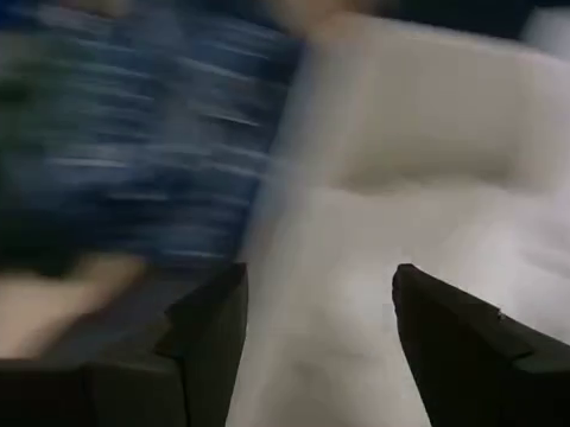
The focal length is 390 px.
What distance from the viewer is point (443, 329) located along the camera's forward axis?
0.076 m

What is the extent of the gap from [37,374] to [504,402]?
0.063 meters

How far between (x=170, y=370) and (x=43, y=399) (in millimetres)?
22

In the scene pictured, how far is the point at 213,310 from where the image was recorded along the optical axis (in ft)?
0.252

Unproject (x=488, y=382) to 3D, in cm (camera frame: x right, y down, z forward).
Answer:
(3.4, 2.8, 6.3)

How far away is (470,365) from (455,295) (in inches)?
0.67

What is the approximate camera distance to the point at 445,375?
77 millimetres

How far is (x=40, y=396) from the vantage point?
0.115ft

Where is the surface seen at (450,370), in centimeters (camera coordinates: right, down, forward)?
(3.3, 3.1, 7.5)

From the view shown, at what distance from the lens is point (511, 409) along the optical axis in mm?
57

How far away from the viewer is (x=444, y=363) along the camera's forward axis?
77 millimetres

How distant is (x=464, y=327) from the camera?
7.0cm

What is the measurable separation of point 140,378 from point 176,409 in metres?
0.017

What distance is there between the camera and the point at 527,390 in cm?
5.3

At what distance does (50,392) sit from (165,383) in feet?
0.067

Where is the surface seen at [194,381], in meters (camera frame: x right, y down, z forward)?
(-0.015, 0.028, 0.063)

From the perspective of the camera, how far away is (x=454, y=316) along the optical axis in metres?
0.073
